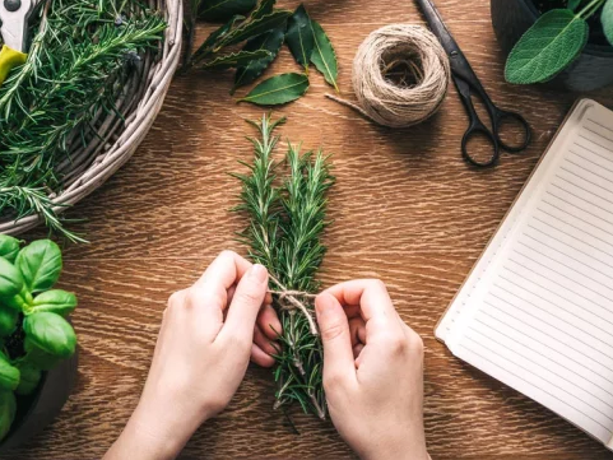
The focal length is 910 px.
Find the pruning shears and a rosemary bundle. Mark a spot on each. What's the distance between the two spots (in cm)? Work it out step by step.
Pruning shears: at (3, 59), depth ≈ 60.9 cm
Rosemary bundle: at (288, 255), depth ≈ 65.6 cm
Gap in the image plane ≈ 23.3 cm
Depth gap = 65.6 - 60.9 = 4.7 cm
Total distance = √(gap in the image plane² + depth gap²) = √(23.3² + 4.7²) = 23.8 cm
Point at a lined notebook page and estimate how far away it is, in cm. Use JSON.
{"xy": [588, 269], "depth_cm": 68.1}
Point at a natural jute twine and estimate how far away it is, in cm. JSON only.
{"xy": [399, 75], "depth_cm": 69.0}
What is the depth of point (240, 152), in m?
0.690
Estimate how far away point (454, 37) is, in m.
0.703
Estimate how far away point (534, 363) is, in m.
0.668
